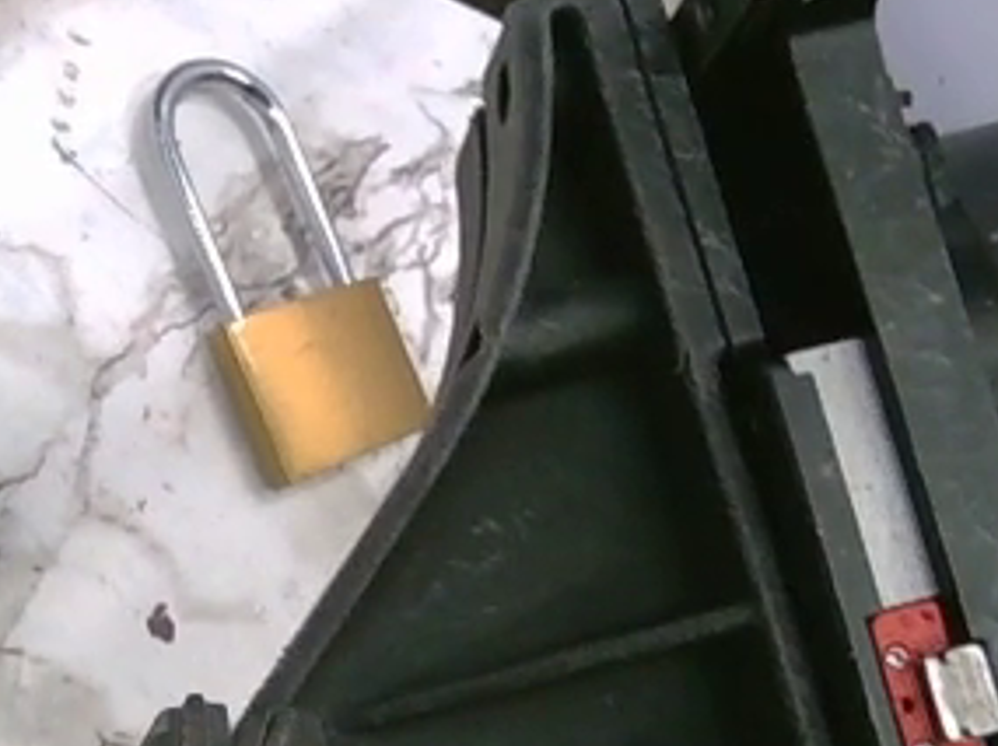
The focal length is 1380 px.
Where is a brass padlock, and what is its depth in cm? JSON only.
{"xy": [320, 376], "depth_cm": 36.5}
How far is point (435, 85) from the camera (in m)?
0.432
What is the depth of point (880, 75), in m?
0.147
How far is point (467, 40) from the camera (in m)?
0.446
